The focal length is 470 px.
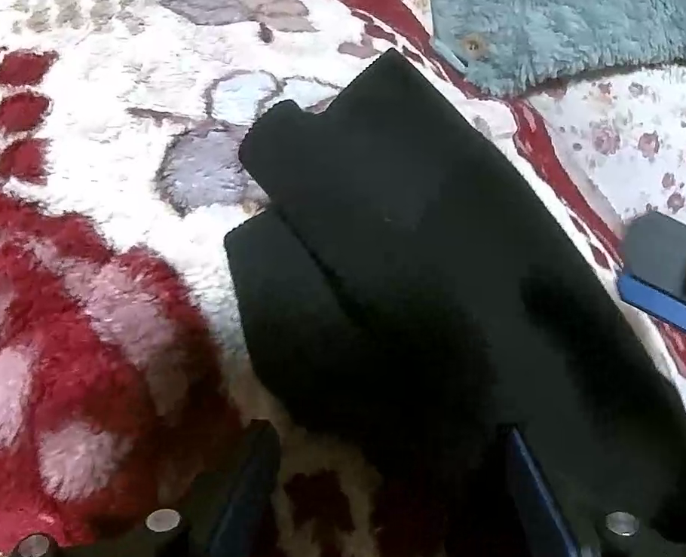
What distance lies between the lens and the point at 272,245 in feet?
0.437

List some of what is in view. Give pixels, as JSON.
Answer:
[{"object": "black pants", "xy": [433, 281]}]

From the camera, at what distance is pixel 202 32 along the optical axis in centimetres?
21.6

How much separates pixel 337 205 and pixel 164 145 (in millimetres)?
78

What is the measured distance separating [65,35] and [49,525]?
204mm

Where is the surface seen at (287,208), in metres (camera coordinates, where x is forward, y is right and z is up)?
(0.134, -0.016, 0.020)

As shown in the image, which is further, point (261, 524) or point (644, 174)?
point (644, 174)

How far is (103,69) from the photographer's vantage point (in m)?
0.169

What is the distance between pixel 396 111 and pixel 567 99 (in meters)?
0.357

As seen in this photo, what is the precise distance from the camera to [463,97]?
13.69 inches

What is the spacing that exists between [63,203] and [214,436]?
9.0cm

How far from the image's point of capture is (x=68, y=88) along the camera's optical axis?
0.156 meters

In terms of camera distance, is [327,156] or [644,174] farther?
[644,174]

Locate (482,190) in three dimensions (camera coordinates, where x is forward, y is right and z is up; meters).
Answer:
(0.156, 0.048, 0.032)

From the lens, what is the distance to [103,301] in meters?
0.111

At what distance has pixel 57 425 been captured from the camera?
9.4 centimetres

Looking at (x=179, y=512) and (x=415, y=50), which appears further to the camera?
(x=415, y=50)

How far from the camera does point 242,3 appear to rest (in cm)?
25.8
